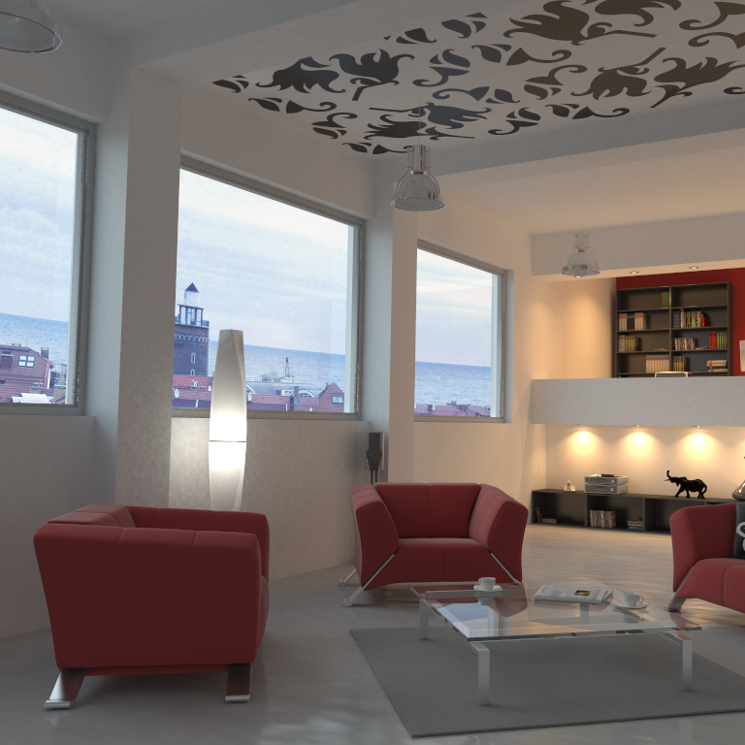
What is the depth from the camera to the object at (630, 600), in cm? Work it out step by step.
Opposite edges: (611, 603), (648, 603)
Actual span across the view ≈ 18.2 cm
Span in the image = 648 - 611 = 37 px
Focal length ≈ 860 px
Depth = focal length × actual span / span in the image = 860 × 18.2 / 37 = 423.0 cm
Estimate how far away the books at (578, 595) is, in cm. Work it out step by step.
Opposite edges: (535, 592), (612, 596)
Actual span across the view ≈ 39.9 cm
Span in the image = √((612 - 535)² + (596 - 592)²) = 77 px
Depth = focal length × actual span / span in the image = 860 × 39.9 / 77 = 445.6 cm
